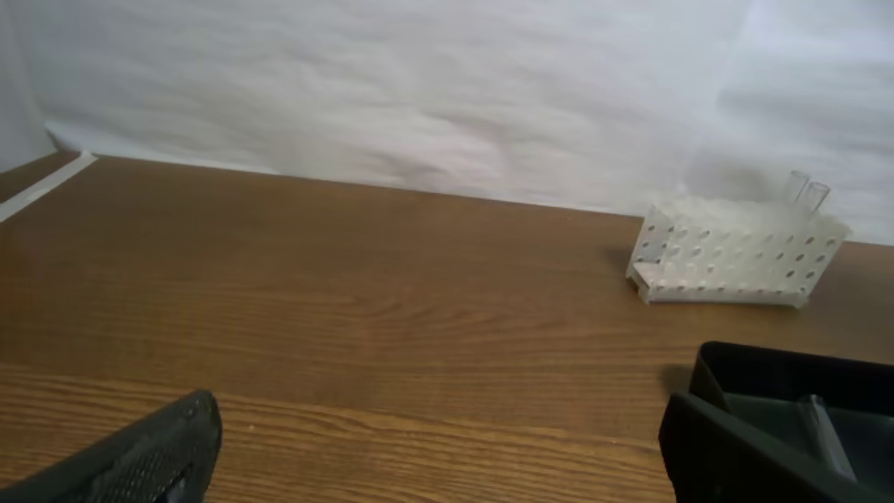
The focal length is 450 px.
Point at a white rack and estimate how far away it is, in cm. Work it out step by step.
Position in the image: (724, 250)
Endpoints: (635, 249), (833, 255)
Apparent size = sqrt((833 - 635)**2 + (255 - 249)**2) = 198 px
Real size ~ 19.0 cm
Depth = focal length * real size / apparent size = 450 * 19.0 / 198 = 43.2 cm
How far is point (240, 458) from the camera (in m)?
0.270
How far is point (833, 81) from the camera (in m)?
0.535
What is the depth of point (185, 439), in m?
0.087
